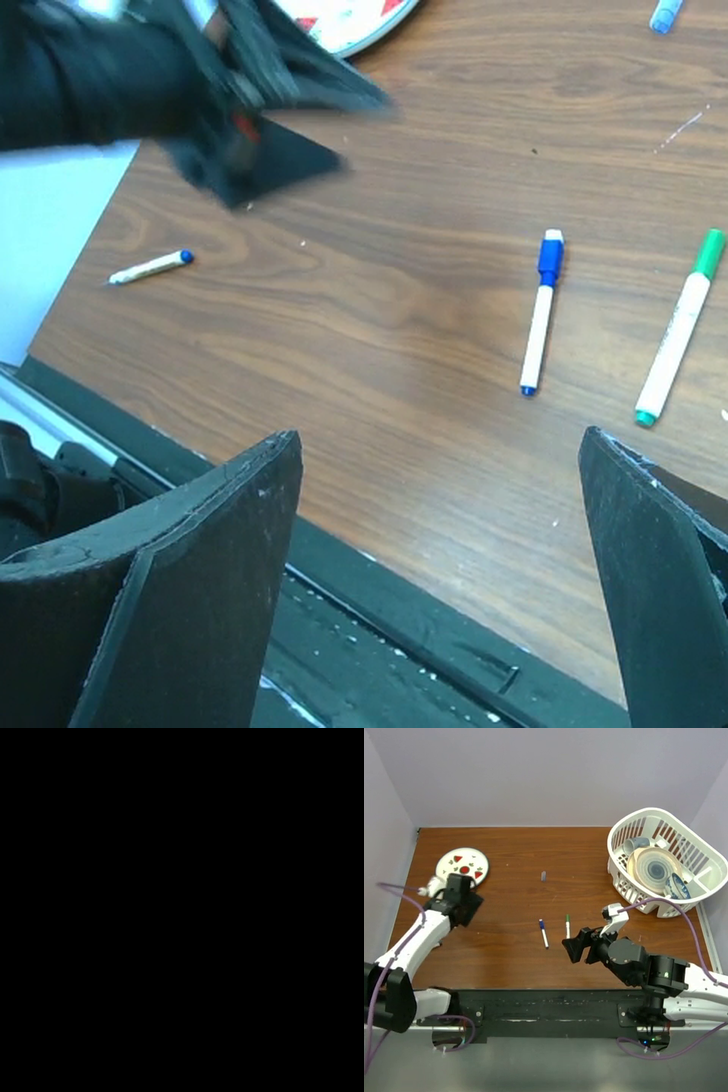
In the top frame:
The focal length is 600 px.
Measured left/right from the fingertips, the green cap at (711, 254) sits 15.7 centimetres to the right.
The green cap at (711, 254) sits 34.3 centimetres from the camera.
